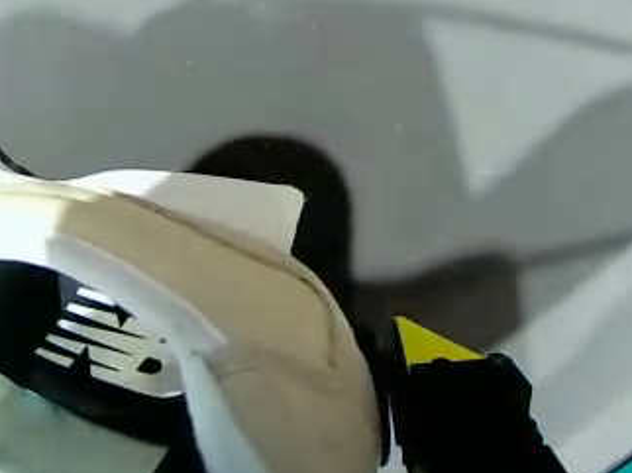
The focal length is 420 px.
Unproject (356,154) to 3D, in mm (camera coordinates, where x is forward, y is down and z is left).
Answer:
(166, -33, -16)

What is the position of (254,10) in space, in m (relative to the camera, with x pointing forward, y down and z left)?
(0.146, -0.087, 0.027)

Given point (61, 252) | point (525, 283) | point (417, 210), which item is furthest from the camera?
point (525, 283)

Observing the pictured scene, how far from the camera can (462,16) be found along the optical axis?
16.3cm

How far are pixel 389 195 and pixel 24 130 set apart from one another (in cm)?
15.9

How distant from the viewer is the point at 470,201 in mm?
182

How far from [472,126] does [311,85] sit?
0.250ft

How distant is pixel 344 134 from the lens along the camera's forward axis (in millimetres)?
164

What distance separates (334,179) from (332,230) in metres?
0.021

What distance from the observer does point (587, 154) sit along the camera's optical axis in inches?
7.60

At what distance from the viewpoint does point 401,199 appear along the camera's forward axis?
17.5 centimetres

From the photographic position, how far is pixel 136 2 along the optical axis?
0.136m

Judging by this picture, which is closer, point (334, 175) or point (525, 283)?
point (334, 175)

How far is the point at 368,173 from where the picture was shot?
0.555 ft

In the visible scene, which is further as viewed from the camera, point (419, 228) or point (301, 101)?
point (419, 228)

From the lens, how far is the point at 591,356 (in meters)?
0.225

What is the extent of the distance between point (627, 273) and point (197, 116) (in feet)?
0.884

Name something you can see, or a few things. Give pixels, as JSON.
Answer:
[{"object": "heel collar", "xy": [275, 377]}]
